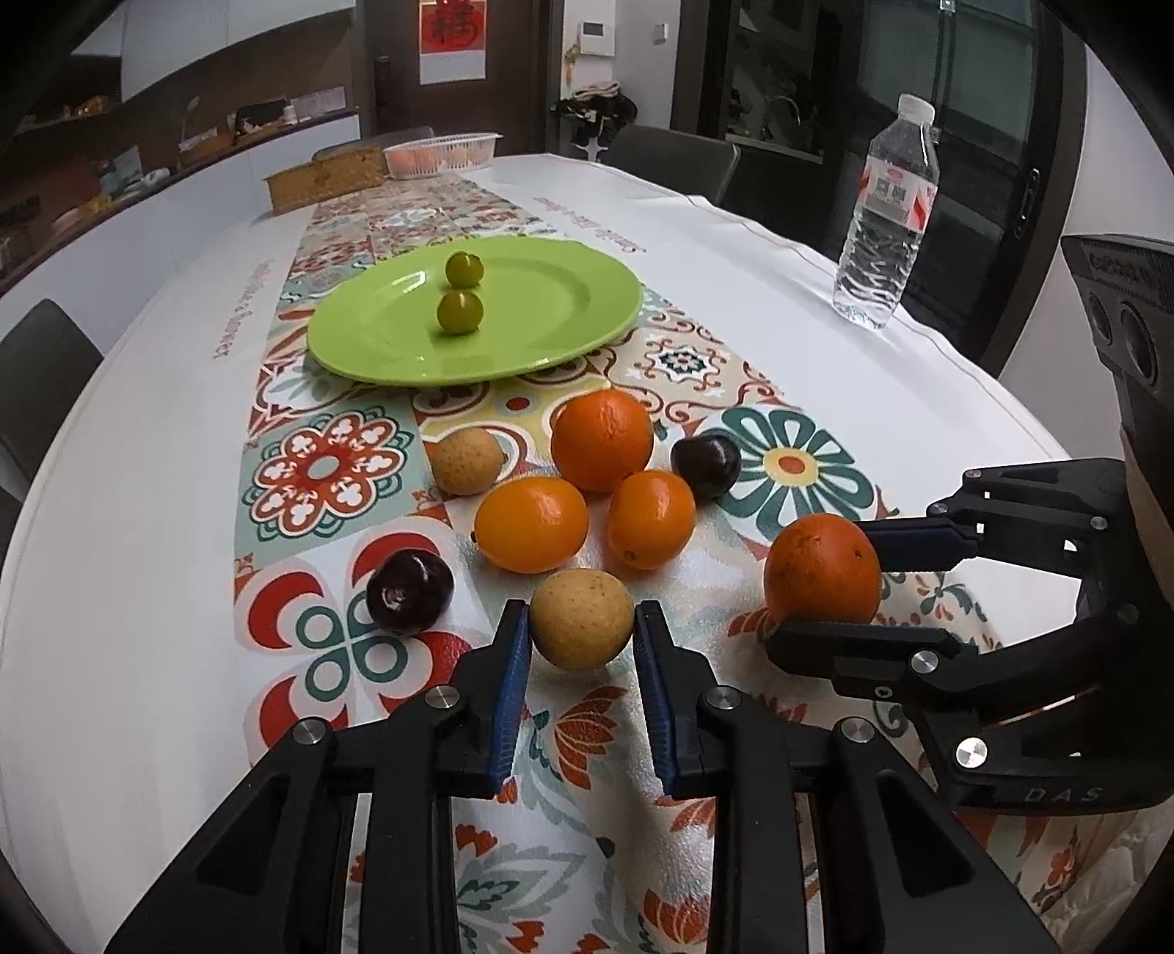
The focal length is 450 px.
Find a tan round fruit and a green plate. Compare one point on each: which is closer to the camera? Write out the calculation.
Tan round fruit: pixel (580, 610), depth ~ 10.8 cm
Green plate: pixel (556, 299), depth ~ 28.3 cm
Compare the depths: 10.8 < 28.3
Answer: tan round fruit
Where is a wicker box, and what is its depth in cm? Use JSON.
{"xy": [356, 170], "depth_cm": 65.9}
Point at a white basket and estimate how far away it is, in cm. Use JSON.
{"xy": [442, 153], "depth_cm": 69.7}
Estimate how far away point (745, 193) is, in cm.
175.6
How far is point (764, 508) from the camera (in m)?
0.179
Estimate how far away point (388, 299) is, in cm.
28.1
